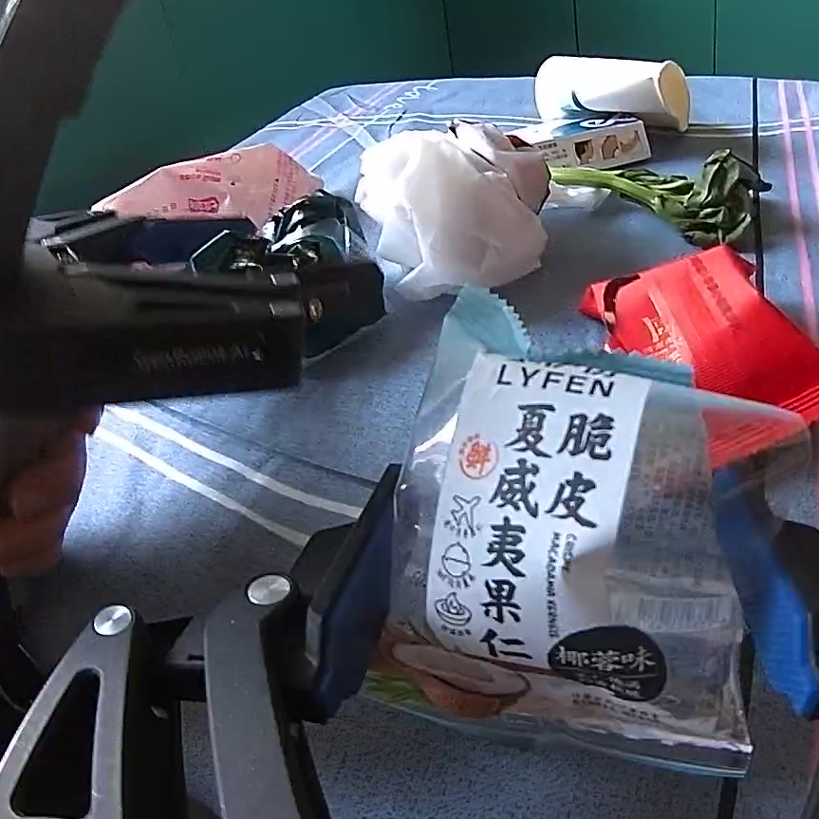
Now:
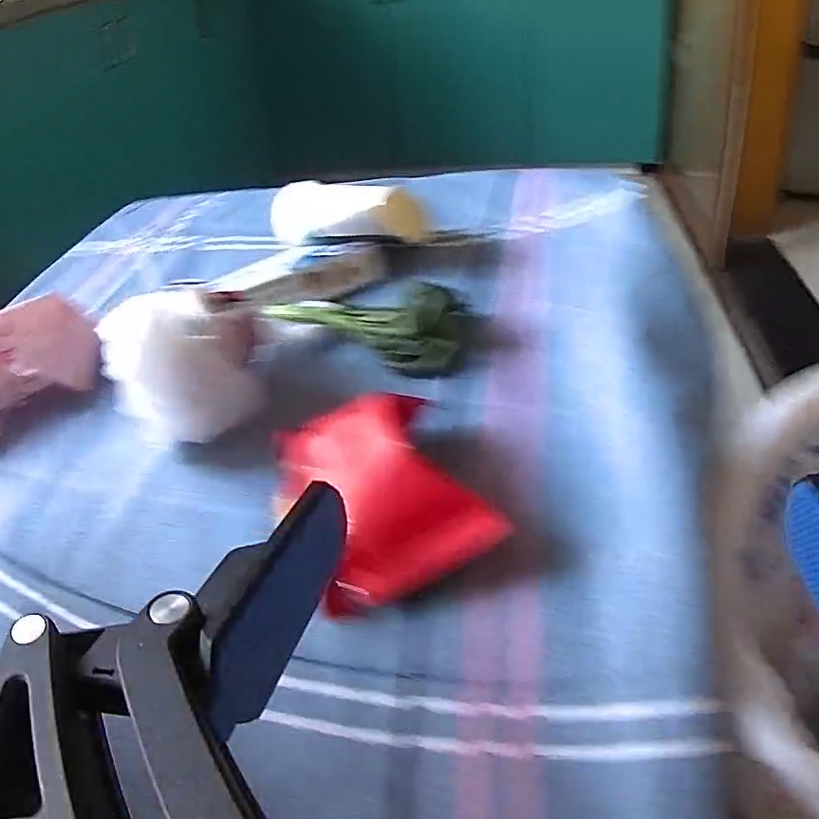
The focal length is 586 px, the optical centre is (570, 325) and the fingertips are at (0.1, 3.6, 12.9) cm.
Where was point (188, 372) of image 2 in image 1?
[472, 212]
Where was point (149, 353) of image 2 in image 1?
[426, 186]
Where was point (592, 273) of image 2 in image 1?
out of view
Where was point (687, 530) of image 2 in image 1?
out of view
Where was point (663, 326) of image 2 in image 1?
out of view
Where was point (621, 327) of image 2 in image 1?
out of view
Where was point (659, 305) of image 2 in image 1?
out of view
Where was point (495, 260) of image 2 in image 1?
[763, 153]
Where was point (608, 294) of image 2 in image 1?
out of view
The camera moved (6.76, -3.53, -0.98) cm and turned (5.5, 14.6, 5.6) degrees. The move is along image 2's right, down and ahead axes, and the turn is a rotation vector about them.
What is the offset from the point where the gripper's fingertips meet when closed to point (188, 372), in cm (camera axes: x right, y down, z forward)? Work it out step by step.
Match in image 1: (472, 212)
Lens distortion: too large to triangulate
Depth by eye ≈ 20.4 cm
Right of the camera ≈ -15.8 cm
Down from the camera ≈ 2.0 cm
From the fingertips = (right, down, depth) − fingertips = (-15.8, 2.0, 20.4) − (0.1, 3.6, 12.9) = (-15.9, -1.6, 7.5) cm
Is that point where the fingertips would close? no
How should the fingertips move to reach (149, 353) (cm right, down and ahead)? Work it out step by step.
Match in image 1: (426, 186)
Lens distortion: too large to triangulate
Depth by eye ≈ 19.5 cm
Right of the camera ≈ -17.3 cm
Down from the camera ≈ 1.2 cm
From the fingertips = (right, down, depth) − fingertips = (-17.3, 1.2, 19.5) − (0.1, 3.6, 12.9) = (-17.4, -2.4, 6.6) cm
Is that point where the fingertips would close? no
